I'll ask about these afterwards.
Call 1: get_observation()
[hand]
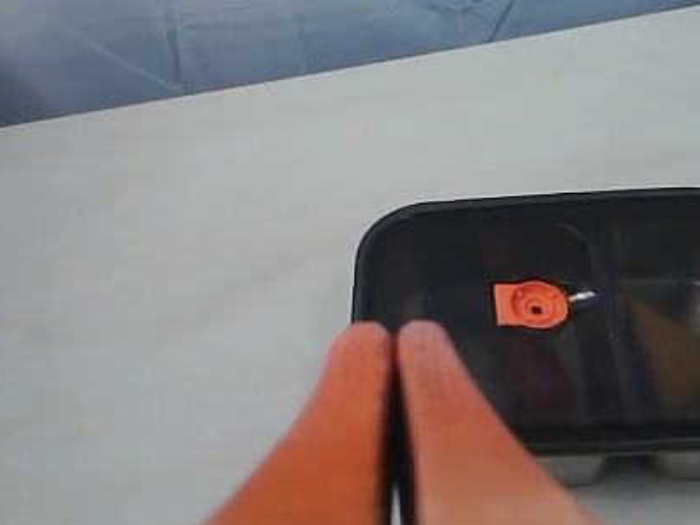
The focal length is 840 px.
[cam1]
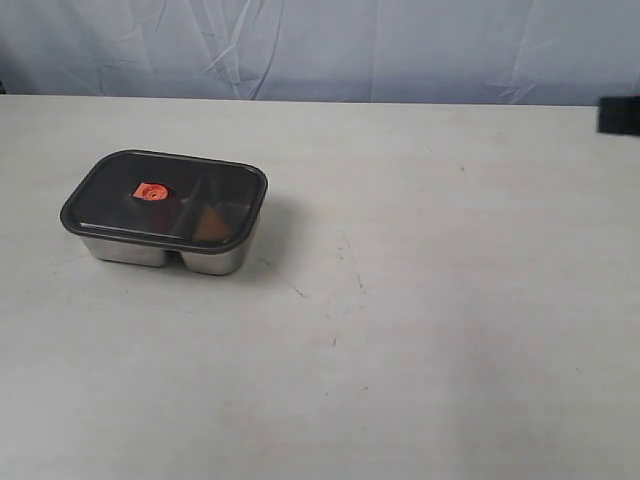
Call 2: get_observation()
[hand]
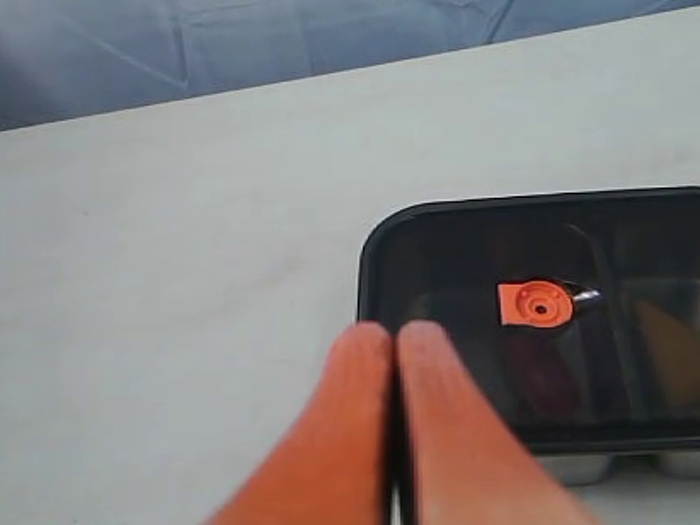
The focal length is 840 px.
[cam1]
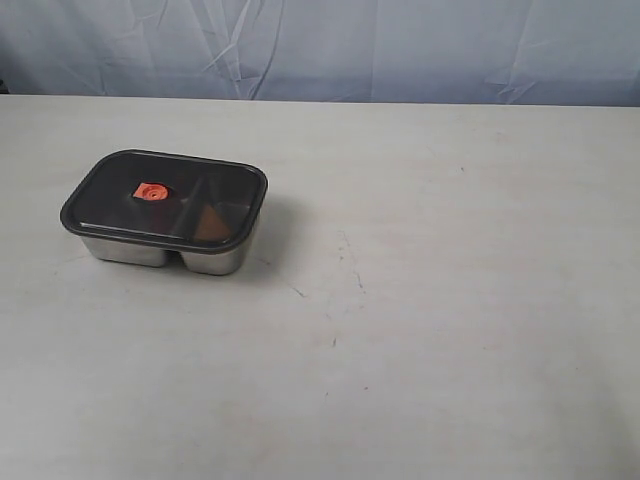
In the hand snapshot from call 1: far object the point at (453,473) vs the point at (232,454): The point at (232,454).
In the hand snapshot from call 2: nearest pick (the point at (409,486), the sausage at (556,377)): The point at (409,486).
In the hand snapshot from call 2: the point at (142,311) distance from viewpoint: 54.3 centimeters.
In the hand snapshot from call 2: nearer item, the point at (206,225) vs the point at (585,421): The point at (585,421).
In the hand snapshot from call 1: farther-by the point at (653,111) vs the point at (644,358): 18.4 centimeters.
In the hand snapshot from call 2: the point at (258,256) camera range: 56.0 centimeters.
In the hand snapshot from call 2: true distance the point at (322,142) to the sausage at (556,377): 28.8 centimeters.
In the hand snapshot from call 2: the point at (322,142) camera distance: 62.9 centimeters.
